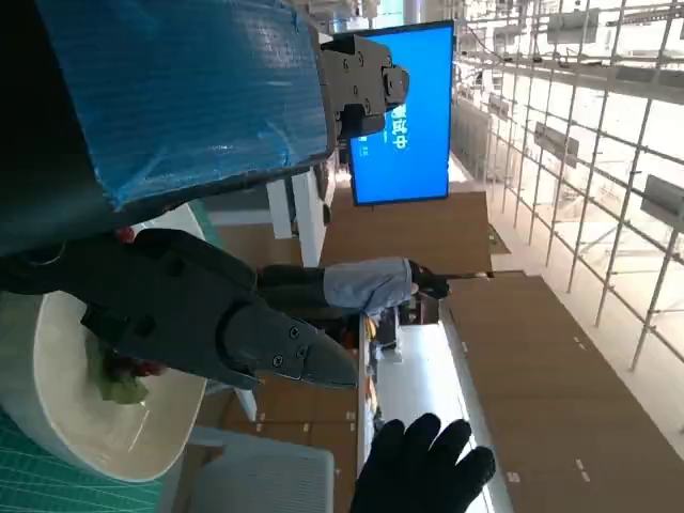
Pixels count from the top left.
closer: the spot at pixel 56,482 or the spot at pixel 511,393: The spot at pixel 56,482
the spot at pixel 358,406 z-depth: 2.36 m
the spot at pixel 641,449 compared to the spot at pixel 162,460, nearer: The spot at pixel 162,460
